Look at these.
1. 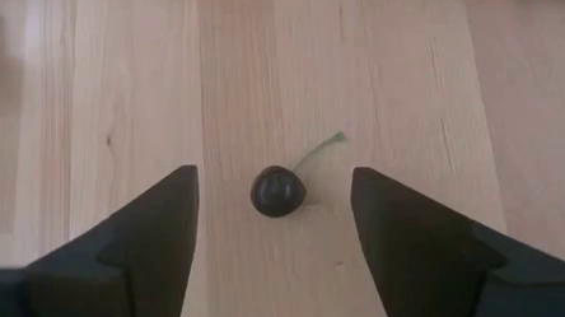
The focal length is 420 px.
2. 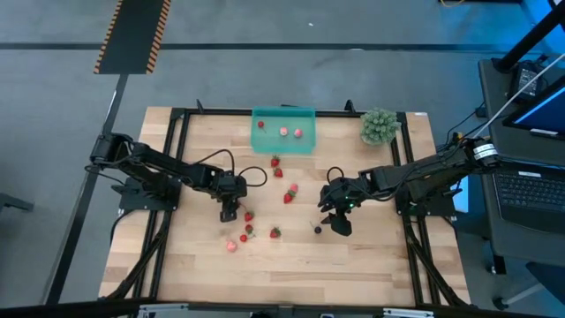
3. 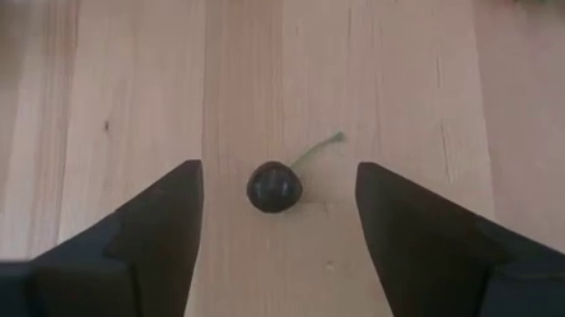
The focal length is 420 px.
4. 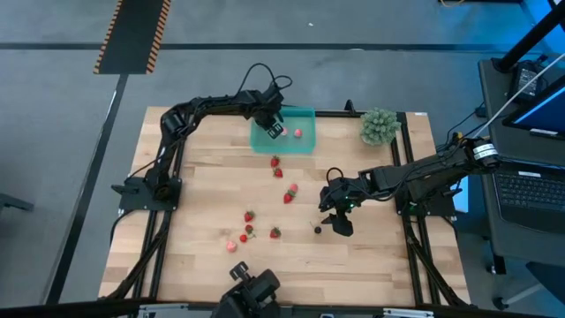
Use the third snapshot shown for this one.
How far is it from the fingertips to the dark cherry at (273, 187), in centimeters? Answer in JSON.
{"value_cm": 8.6}
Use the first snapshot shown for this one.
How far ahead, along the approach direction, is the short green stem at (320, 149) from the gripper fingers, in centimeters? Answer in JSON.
{"value_cm": 9.5}
